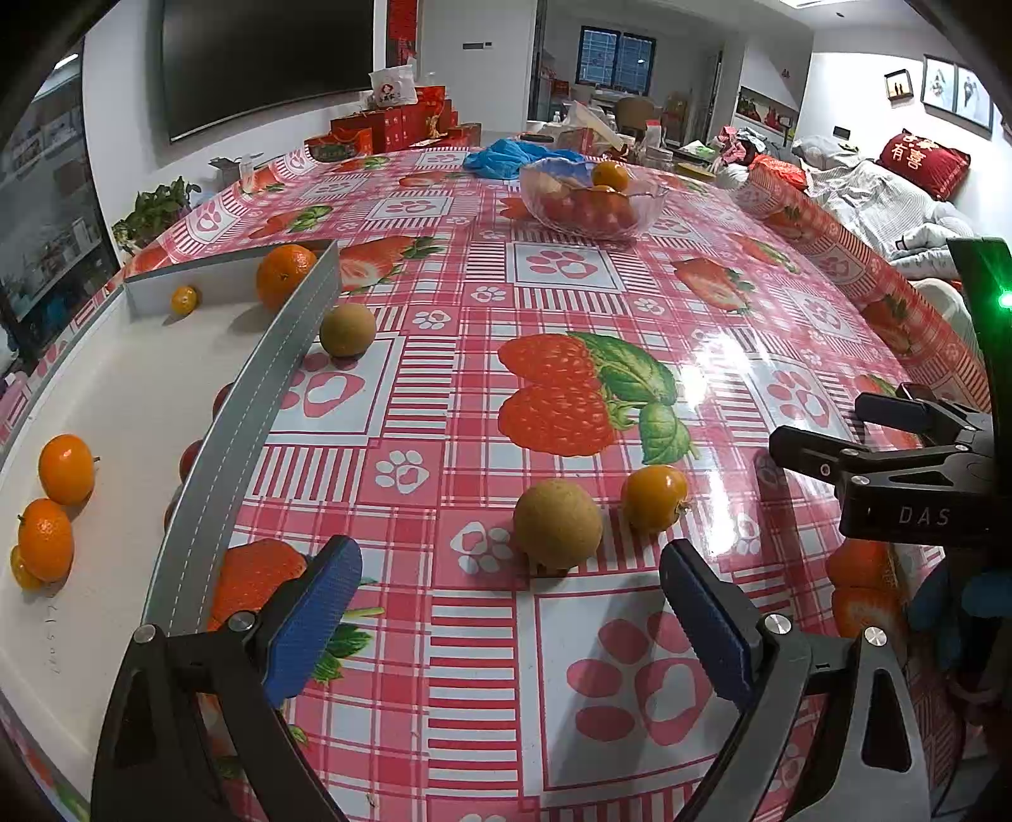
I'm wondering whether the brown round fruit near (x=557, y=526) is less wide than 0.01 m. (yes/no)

no

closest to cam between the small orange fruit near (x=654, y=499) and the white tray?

the small orange fruit

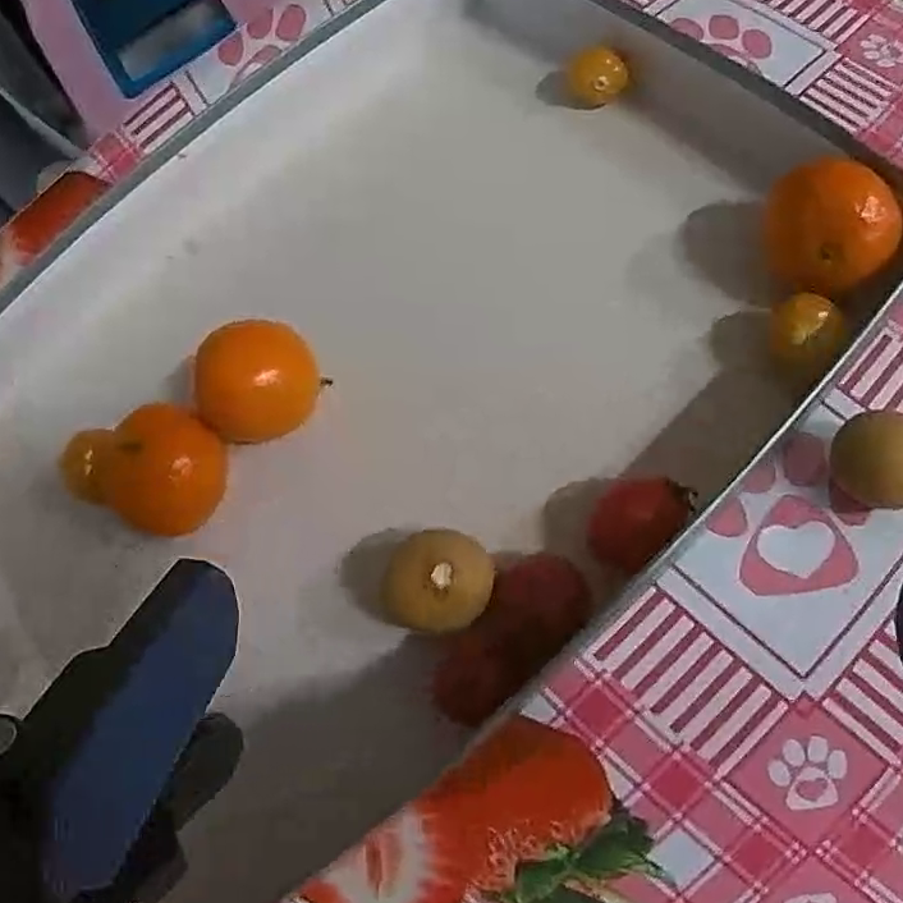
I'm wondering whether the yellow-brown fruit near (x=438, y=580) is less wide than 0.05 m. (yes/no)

yes

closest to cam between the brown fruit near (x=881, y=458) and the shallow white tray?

the brown fruit

